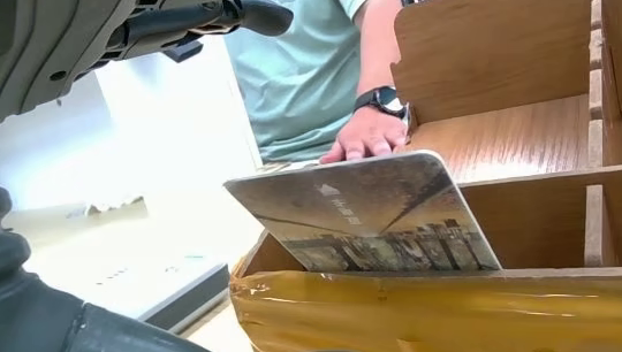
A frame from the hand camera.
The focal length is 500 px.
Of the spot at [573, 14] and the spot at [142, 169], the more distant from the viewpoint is the spot at [142, 169].
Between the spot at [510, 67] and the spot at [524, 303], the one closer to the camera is the spot at [524, 303].
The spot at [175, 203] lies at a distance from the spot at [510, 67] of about 46 centimeters.
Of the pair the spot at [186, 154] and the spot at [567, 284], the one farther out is the spot at [186, 154].
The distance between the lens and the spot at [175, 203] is 60 centimeters.
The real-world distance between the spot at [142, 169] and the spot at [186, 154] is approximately 6 centimeters.
